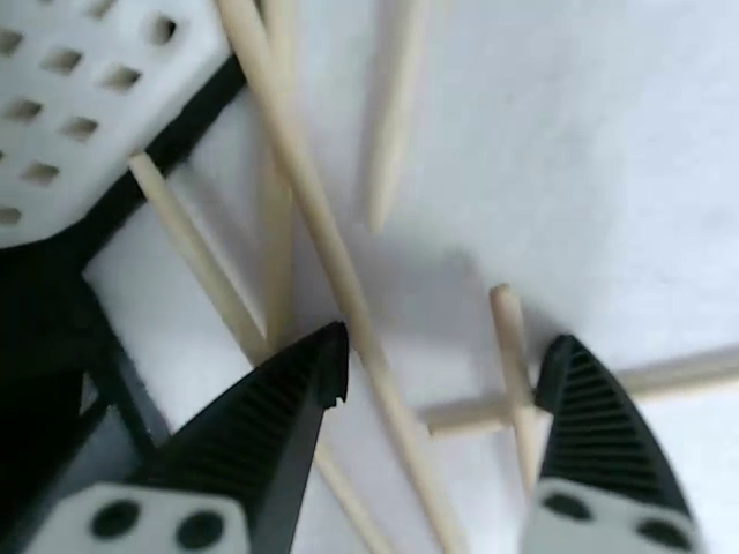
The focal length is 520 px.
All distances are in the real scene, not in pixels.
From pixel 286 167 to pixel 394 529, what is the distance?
9.8 centimetres

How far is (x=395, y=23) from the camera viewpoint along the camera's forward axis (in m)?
0.092

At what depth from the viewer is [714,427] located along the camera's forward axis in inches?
4.88

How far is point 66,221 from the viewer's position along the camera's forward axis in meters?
0.097

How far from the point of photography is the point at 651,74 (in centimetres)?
9.4

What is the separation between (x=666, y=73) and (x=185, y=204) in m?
0.095

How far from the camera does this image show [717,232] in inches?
4.15

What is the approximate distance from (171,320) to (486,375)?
0.237ft

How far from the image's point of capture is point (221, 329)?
11.7 cm

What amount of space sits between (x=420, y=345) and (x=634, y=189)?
5.4cm

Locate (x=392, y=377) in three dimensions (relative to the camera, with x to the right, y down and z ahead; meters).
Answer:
(0.002, 0.023, 0.121)

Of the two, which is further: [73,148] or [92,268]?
[92,268]

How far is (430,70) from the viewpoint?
0.095 meters

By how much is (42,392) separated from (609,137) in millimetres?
134

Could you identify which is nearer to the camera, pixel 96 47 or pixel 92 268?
pixel 96 47

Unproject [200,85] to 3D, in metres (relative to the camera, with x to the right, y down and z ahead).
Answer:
(-0.033, -0.035, 0.095)

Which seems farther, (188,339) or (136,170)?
(188,339)

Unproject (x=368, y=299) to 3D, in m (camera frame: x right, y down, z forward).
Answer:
(-0.003, 0.005, 0.113)

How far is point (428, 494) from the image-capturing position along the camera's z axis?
0.133m

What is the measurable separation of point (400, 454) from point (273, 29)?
0.098 meters

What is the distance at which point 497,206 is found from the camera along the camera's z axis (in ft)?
0.342
